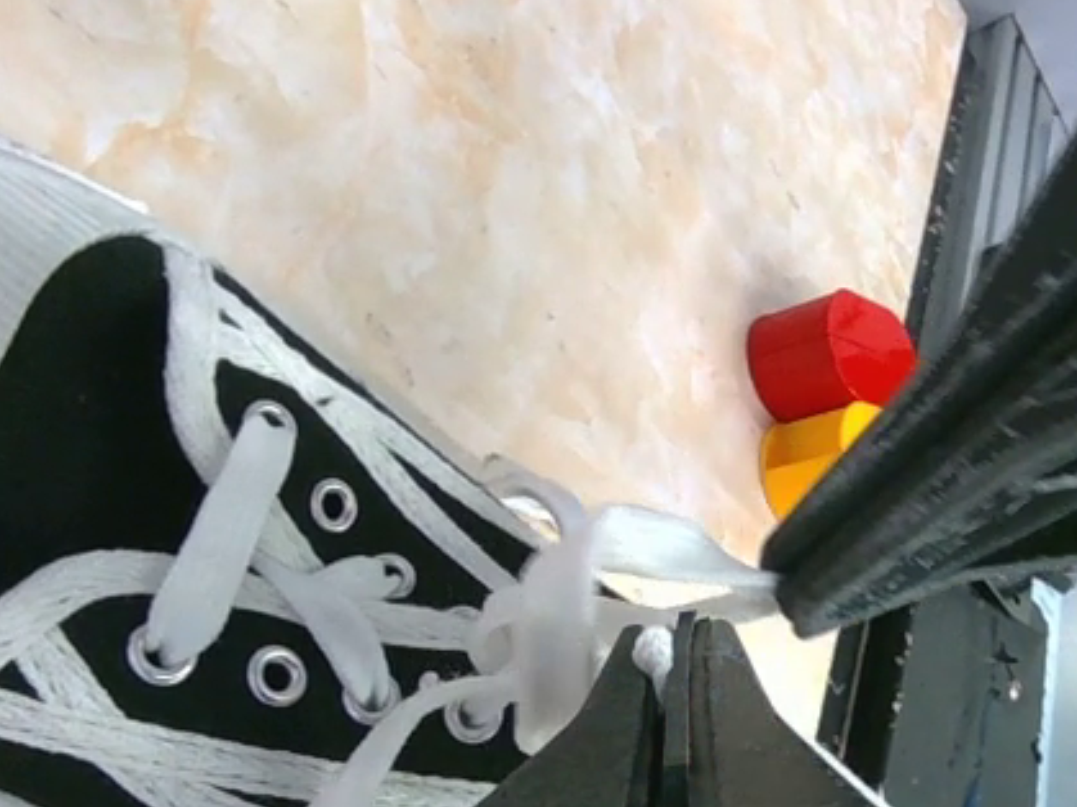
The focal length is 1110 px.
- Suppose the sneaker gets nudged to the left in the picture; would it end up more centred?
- no
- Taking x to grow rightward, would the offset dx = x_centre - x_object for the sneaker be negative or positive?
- positive
